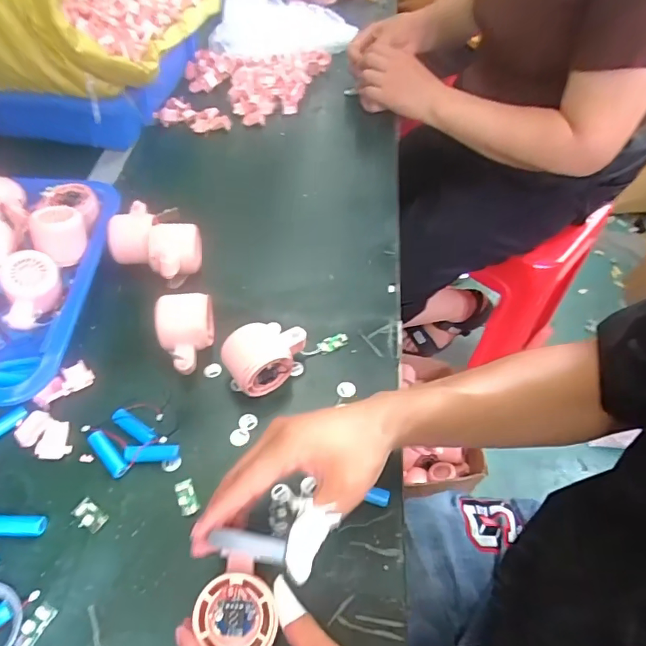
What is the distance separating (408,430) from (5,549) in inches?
13.45

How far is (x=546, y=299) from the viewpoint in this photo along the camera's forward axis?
0.967 meters

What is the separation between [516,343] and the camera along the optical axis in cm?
104.2

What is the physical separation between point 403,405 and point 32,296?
38.5cm

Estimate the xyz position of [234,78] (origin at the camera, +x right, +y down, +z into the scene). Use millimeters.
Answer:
(-152, -405, 790)

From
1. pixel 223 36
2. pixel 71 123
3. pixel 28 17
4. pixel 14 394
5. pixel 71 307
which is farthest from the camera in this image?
pixel 223 36

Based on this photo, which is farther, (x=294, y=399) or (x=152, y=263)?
(x=152, y=263)

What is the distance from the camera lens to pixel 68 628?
0.318 meters

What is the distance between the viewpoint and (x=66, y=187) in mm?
546

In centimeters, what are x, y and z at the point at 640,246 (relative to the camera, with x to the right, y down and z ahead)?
(96.0, -22.7, 159.6)

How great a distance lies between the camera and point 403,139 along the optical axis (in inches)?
28.89

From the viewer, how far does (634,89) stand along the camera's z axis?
61.8cm

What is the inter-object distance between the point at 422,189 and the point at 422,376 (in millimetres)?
452

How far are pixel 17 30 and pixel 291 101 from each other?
39.0 cm

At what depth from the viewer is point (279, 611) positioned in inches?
12.26

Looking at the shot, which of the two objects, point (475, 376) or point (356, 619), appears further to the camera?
point (475, 376)

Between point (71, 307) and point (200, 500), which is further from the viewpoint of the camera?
point (71, 307)

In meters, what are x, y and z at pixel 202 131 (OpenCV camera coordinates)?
(-0.195, -0.301, 0.738)

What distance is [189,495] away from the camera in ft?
1.272

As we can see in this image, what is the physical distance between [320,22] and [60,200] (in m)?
0.661

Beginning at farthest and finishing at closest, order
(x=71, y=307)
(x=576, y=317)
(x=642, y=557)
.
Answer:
(x=576, y=317) → (x=71, y=307) → (x=642, y=557)

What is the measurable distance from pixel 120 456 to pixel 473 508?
38.1cm

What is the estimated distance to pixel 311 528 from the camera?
29.8 centimetres
